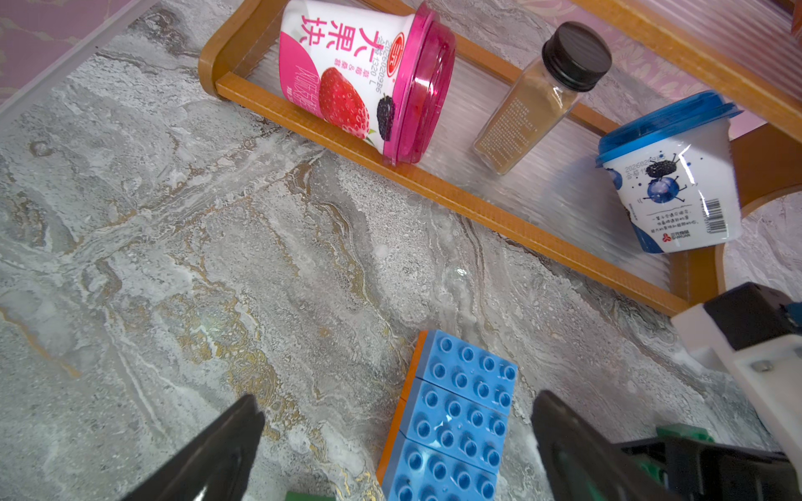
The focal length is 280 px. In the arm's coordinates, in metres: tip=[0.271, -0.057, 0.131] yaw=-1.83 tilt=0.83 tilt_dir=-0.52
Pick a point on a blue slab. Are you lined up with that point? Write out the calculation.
Blue slab: pixel (456, 411)
Spot straight below the gripper: (354, 373)
Offset right in the picture: about 0.060 m
Offset up in the picture: about -0.019 m
Picture right, in the arm's axes = (cos(yaw), sin(yaw)) = (cos(-1.83), sin(-1.83)) = (-0.256, -0.967)
Picture up, in the arm's axes = (-sin(yaw), cos(yaw)) = (0.967, -0.256)
Move = offset right * picture right + offset up * picture up = 0.060 * (-0.256, -0.967) + (-0.019) * (0.967, -0.256) = (-0.034, -0.053) m
Target = tip + move = (0.271, -0.057) + (-0.034, -0.053) = (0.237, -0.110) m
Length of the move = sqrt((-0.034)^2 + (-0.053)^2) = 0.063 m
Lined up (within 0.02 m)? 0.063 >= 0.02, so no
